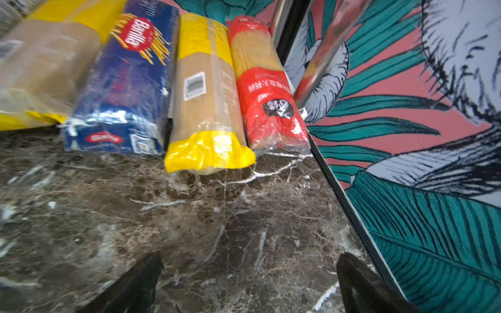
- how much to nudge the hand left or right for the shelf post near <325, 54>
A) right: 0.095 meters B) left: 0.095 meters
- A
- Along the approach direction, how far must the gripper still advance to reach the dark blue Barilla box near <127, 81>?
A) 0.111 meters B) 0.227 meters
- A
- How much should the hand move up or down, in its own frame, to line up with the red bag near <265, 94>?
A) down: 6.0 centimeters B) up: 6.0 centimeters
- B
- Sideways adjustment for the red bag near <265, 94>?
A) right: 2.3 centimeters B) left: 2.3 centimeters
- A
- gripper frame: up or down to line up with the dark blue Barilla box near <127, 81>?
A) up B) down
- A
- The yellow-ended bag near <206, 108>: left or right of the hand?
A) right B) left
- B
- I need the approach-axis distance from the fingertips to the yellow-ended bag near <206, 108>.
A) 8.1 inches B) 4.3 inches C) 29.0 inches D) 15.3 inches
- B
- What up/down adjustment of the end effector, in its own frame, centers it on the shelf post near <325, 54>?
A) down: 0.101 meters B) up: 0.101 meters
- B
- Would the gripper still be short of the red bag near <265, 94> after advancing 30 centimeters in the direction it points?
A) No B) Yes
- A
